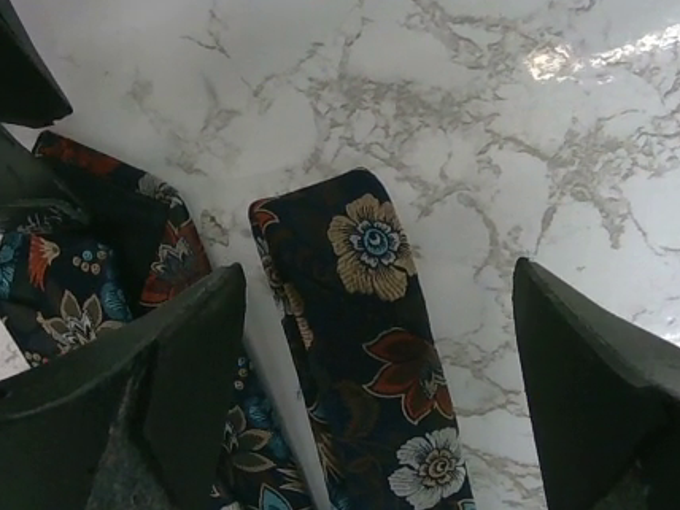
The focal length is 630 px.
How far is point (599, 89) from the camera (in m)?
0.168
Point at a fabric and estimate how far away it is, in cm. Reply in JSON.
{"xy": [334, 247], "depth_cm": 14.9}
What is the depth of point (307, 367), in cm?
15.5
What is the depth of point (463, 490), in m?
0.173
